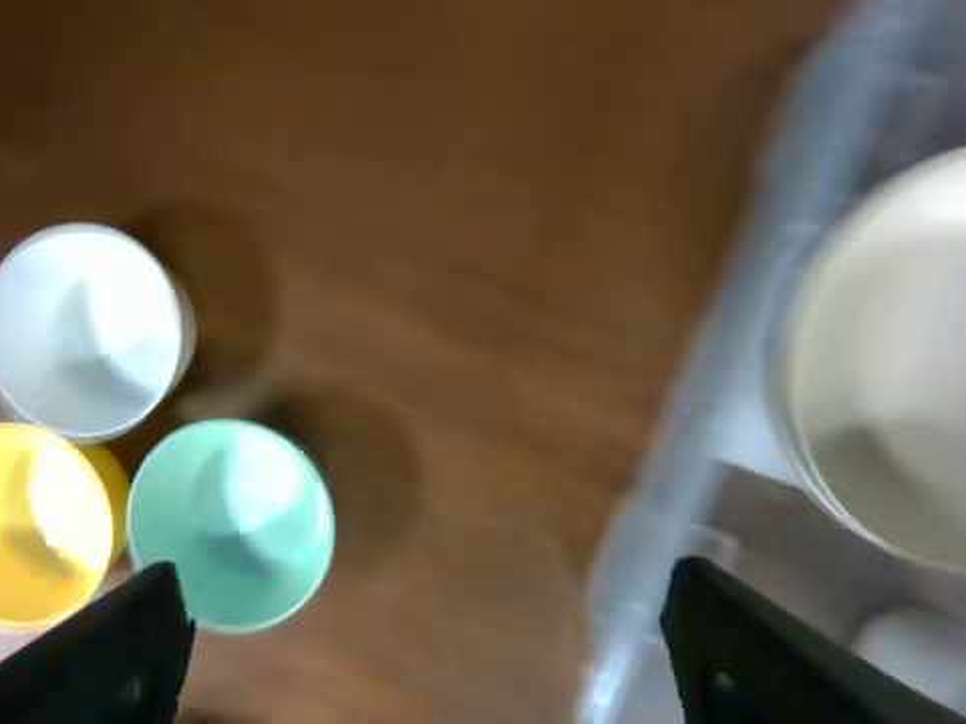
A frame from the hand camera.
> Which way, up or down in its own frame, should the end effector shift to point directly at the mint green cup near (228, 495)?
down
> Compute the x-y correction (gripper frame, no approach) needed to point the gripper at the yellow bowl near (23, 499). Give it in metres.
0.27 left and 0.19 down
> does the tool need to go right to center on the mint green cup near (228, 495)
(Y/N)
N
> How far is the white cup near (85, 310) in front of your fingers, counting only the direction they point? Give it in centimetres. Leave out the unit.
31
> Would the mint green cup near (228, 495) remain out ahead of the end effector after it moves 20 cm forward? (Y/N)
Y
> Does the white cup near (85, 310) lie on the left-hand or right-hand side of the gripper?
left
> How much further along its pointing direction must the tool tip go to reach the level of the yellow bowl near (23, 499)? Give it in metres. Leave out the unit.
0.27
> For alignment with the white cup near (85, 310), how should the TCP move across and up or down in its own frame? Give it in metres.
0.22 left and 0.08 down
